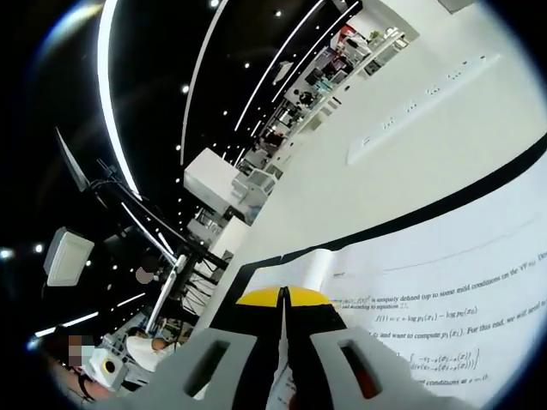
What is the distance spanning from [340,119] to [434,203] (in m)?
0.48

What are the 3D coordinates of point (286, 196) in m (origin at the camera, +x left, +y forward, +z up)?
(-0.031, 0.434, 0.020)

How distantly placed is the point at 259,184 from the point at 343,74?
2.99m

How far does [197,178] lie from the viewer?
13.773 feet

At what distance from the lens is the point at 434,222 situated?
0.202ft

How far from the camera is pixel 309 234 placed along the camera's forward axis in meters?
0.20

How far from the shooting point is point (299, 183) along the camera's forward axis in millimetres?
404

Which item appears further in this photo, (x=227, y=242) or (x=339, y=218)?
(x=227, y=242)

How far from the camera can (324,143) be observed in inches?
17.70

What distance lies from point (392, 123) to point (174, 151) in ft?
14.02

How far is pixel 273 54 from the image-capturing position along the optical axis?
11.575 feet

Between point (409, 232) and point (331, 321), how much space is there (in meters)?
0.06

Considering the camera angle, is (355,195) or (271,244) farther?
(271,244)

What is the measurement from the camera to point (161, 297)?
14.49 inches

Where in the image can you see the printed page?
[445, 283]

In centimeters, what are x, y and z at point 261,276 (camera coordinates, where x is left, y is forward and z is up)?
(1.7, 23.6, -9.8)

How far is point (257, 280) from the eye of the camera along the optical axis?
0.786ft

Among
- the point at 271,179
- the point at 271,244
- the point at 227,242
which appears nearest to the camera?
the point at 271,244
